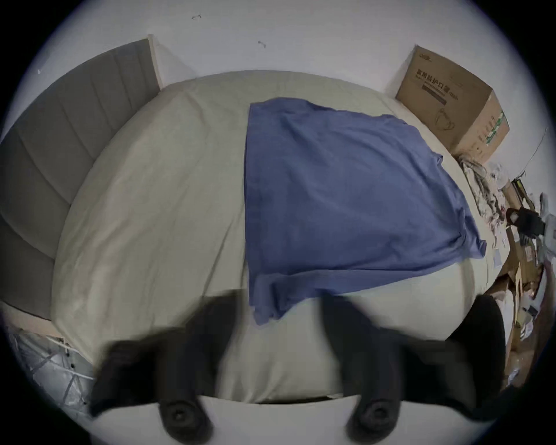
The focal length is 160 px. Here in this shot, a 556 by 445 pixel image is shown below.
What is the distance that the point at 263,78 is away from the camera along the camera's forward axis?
523mm

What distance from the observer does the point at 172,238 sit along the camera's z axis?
183mm

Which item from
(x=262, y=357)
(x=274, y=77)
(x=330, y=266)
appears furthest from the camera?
(x=274, y=77)

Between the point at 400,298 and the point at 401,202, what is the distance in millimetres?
163

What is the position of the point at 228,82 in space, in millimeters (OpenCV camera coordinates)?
(-202, -577, 493)

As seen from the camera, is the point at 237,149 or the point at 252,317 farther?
the point at 237,149

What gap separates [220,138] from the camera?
285 millimetres

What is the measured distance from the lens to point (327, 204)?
8.62 inches

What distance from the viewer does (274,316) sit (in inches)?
6.03

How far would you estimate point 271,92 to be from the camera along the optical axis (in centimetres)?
42.8

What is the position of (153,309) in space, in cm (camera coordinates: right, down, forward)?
(-14.5, 10.0, 13.8)

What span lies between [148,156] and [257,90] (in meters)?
0.409

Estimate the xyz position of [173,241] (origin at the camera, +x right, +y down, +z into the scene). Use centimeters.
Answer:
(-13.3, 2.3, 18.2)

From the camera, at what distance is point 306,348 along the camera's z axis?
0.139 metres

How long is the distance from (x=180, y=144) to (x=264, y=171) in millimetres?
200

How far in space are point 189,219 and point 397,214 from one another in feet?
1.031

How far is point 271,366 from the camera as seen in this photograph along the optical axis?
0.417 feet

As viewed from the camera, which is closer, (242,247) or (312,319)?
(312,319)

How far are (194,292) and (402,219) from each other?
315 millimetres

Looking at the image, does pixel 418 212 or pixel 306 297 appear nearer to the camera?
pixel 306 297

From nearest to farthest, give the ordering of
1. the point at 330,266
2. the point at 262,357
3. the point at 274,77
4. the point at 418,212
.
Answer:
the point at 262,357
the point at 330,266
the point at 418,212
the point at 274,77

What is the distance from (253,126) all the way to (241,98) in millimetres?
197

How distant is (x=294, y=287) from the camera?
0.527 feet
